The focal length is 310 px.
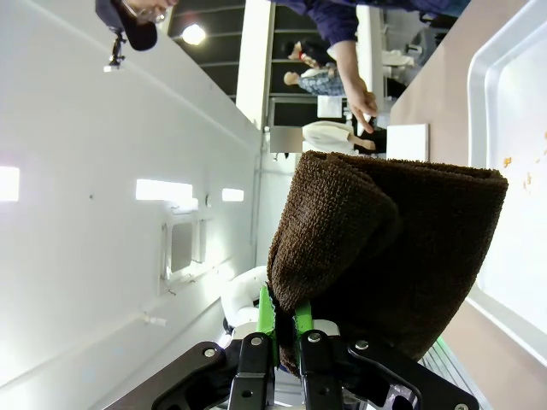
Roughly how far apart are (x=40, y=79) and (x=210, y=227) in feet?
9.62

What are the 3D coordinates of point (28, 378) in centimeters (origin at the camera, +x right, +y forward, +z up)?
(-139.2, 117.9, -95.8)

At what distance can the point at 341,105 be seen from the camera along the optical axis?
4838mm

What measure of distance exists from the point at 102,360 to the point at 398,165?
2484 mm

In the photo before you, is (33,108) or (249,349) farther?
(33,108)

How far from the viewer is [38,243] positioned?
1.41m

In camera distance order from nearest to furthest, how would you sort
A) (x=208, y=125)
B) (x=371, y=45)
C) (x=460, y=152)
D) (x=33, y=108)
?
(x=460, y=152) < (x=33, y=108) < (x=371, y=45) < (x=208, y=125)

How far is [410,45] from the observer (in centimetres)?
198.7

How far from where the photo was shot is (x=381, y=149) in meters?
2.29

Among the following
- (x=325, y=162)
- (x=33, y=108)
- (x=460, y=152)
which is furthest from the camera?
(x=33, y=108)

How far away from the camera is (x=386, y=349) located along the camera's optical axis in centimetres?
9.3

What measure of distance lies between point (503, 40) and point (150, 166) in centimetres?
270.3

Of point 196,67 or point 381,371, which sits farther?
point 196,67

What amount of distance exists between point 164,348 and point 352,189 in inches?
127.86

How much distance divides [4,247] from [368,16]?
8.484 feet

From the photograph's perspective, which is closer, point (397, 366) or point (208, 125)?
point (397, 366)

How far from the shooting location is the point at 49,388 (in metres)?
1.33

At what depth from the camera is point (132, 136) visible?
2.29m

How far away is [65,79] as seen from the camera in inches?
58.58

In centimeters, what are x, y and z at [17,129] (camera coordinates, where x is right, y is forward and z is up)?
(-134.2, 120.1, 42.4)

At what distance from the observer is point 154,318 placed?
2.61 meters

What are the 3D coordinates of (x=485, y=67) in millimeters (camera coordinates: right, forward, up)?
(314, 352, 211)

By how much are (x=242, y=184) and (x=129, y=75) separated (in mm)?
3315
